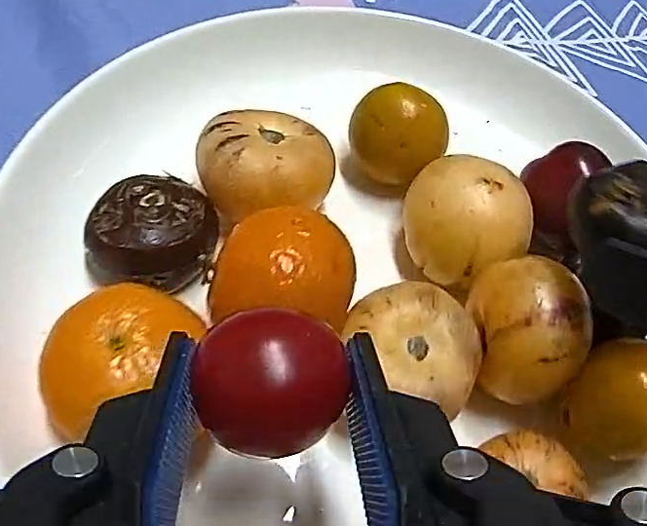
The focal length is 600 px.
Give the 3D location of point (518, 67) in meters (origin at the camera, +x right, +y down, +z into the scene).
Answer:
(0.088, -0.084, 0.246)

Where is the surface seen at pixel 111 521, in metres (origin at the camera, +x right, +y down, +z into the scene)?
(-0.027, 0.035, 0.072)

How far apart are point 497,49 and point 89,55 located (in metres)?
0.20

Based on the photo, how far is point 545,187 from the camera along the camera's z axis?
202 mm

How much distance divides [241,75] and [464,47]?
0.10 meters

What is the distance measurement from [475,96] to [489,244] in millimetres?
98

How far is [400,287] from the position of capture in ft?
0.55

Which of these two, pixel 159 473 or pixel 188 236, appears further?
pixel 188 236

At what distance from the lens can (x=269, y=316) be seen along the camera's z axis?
0.366ft

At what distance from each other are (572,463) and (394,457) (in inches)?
3.27

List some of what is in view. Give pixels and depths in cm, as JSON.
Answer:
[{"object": "white plate", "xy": [114, 121], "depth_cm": 21.0}, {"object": "small red fruit", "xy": [272, 381], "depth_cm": 10.4}]

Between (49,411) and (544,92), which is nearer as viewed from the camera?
(49,411)

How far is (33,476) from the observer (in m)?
0.07

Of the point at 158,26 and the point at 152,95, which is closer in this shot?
the point at 152,95

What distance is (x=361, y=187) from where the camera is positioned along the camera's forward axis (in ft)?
0.75

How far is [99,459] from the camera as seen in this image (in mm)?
79

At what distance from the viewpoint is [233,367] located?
0.10 m

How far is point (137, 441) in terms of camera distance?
0.290 feet
